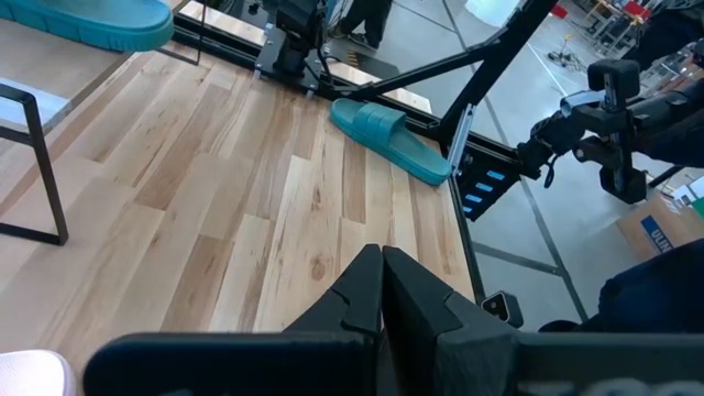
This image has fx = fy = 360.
Is the surface at <154, 62> more remote from the camera than the surface at <254, 286>?
=> Yes
Check if the surface at <525, 200> is closer to camera than the surface at <562, 120>.
=> No
Compute the depth of the surface at <282, 59> in camera coordinates. A rough figure will do.
=> 676 millimeters
